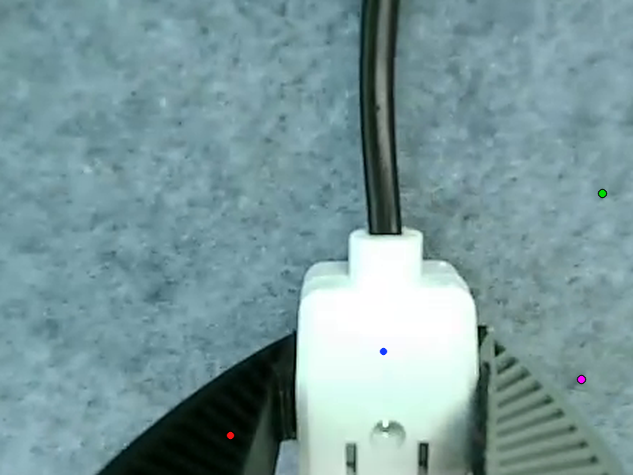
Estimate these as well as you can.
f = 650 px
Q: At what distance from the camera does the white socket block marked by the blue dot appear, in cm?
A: 10.8 cm
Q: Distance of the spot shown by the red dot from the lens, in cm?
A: 10.1 cm
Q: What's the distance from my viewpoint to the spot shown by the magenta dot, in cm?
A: 14.5 cm
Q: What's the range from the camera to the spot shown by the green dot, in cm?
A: 11.6 cm
